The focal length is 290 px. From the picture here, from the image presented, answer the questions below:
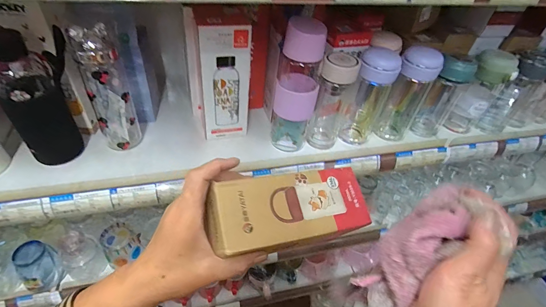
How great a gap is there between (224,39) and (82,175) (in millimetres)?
312

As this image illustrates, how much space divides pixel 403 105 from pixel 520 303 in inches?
59.49

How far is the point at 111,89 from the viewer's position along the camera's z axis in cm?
45.8

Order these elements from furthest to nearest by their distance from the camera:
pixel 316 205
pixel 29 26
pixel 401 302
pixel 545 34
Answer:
1. pixel 545 34
2. pixel 29 26
3. pixel 316 205
4. pixel 401 302

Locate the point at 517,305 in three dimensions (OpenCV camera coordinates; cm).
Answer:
(118.3, 73.8, 142.5)

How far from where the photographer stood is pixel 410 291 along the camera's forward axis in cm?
26.2

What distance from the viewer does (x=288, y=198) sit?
1.005ft

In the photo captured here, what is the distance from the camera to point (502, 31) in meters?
0.579

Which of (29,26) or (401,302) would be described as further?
(29,26)

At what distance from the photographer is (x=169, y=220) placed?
268 millimetres

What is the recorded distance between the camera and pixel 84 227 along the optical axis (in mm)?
616

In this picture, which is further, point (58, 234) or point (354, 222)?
point (58, 234)

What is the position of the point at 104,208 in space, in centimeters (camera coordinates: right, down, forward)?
(-25.5, 8.3, 43.5)

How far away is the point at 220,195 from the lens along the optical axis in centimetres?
27.9

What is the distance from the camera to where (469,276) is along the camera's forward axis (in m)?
0.230

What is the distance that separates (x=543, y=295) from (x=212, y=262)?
6.210 ft

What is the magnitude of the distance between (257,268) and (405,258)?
2.281 ft

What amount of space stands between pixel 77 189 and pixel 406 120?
0.581 metres

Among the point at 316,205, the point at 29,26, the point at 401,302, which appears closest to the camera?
the point at 401,302

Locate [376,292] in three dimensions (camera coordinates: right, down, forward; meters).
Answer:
(0.107, 0.144, 0.302)

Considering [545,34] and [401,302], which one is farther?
[545,34]

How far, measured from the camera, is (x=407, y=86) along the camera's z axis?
1.804ft

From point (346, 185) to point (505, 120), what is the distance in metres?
0.507
